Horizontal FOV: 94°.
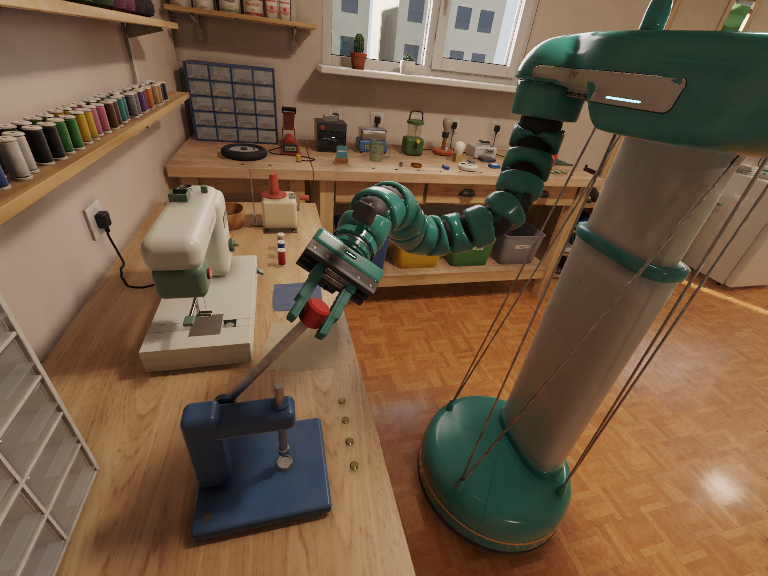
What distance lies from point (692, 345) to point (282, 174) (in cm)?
268.6

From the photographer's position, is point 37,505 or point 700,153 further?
point 700,153

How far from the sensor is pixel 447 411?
1437 mm

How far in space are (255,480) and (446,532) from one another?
38.72 inches

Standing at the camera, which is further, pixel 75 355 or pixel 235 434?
pixel 75 355

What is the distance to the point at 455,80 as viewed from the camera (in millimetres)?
2051

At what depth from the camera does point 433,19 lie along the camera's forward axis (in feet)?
6.693

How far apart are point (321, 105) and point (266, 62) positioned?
13.82 inches

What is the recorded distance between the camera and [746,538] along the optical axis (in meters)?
1.334

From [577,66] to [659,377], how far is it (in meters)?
1.998

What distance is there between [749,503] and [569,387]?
1.159 meters

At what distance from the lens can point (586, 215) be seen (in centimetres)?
271.9

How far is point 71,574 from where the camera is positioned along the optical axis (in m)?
0.448

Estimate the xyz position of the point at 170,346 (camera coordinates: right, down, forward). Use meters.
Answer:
(-0.417, 0.114, 0.706)

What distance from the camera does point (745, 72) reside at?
1.599 ft

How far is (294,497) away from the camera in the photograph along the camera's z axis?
1.745 feet

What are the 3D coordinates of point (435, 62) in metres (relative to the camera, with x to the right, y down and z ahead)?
(0.306, -1.338, 2.143)

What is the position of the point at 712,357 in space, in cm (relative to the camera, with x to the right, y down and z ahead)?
(203.2, 43.0, 223.3)

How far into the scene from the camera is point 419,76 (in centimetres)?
200.9

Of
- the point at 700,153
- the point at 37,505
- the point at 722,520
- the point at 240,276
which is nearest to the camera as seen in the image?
the point at 37,505

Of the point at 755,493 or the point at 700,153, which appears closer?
the point at 700,153

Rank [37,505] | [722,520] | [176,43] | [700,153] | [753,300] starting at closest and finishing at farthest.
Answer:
[37,505] → [700,153] → [722,520] → [176,43] → [753,300]

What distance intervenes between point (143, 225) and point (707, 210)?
1.586 meters
